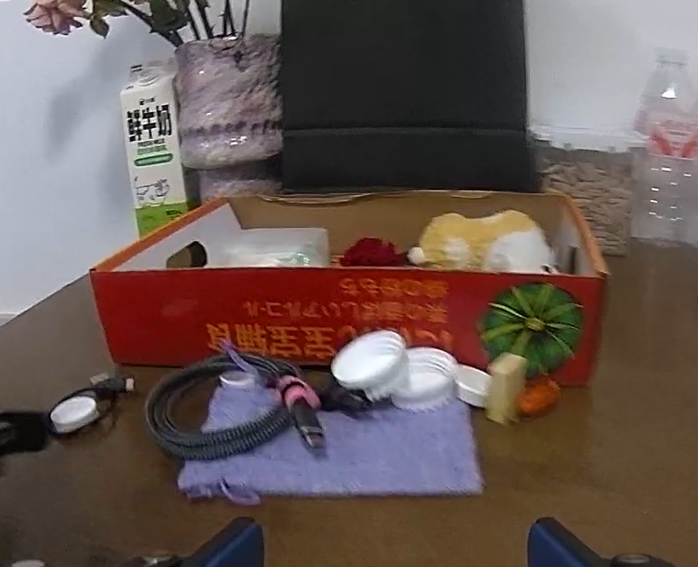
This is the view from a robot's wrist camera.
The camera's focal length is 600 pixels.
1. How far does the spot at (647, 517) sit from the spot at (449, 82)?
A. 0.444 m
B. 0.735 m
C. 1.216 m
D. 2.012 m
A
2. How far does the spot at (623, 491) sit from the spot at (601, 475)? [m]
0.015 m
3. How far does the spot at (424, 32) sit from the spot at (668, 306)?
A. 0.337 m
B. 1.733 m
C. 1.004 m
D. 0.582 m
A
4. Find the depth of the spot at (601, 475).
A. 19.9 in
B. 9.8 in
B
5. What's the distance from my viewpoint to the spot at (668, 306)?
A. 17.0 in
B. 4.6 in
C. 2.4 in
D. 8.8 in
A
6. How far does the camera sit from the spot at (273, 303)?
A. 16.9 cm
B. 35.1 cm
B
